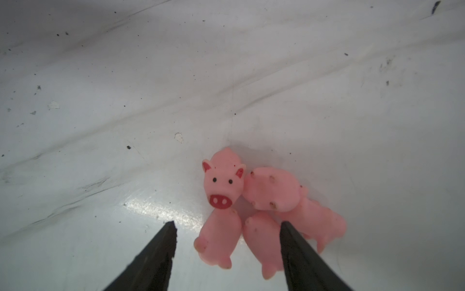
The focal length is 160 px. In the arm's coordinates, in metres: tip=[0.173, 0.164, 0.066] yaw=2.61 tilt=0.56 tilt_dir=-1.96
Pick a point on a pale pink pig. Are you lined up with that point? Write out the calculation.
Pale pink pig: pixel (260, 229)
Where the gripper would land: (228, 209)
Error right in the image ≈ 0.025 m
Error up in the image ≈ -0.012 m
Image right, in the arm's axes = (cos(yaw), sin(yaw)) = (cos(2.61), sin(2.61)) = (-0.862, 0.507)
Image up, in the arm's axes = (-sin(yaw), cos(yaw)) = (-0.507, -0.862)
Move = error right × image right + error up × image up = 0.025 × (-0.862, 0.507) + (-0.012) × (-0.507, -0.862) = (-0.015, 0.023) m
Goal = tip + move = (0.173, 0.164) + (-0.015, 0.023) = (0.158, 0.187) m
Length of the move = √((-0.015)² + 0.023²) = 0.027 m
Lined up (within 0.02 m)? 0.027 ≥ 0.02, so no
